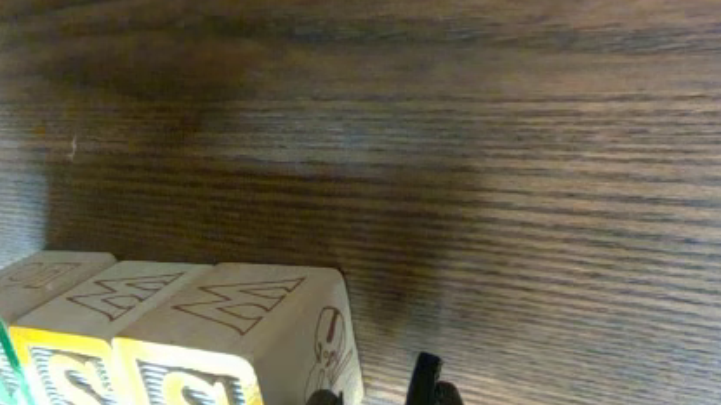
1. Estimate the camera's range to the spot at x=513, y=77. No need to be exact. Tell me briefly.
In this image, the depth of the spot at x=513, y=77 is roughly 8 centimeters.
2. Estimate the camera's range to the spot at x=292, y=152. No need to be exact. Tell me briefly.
In this image, the depth of the spot at x=292, y=152 is roughly 11 centimeters.
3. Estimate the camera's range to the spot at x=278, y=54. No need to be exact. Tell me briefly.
In this image, the depth of the spot at x=278, y=54 is roughly 10 centimeters.
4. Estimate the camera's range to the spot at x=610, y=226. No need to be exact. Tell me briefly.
In this image, the depth of the spot at x=610, y=226 is roughly 9 centimeters.
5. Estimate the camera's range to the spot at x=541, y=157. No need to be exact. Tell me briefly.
In this image, the depth of the spot at x=541, y=157 is roughly 9 centimeters.
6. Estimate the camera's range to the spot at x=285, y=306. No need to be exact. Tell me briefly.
In this image, the depth of the spot at x=285, y=306 is roughly 10 centimeters.
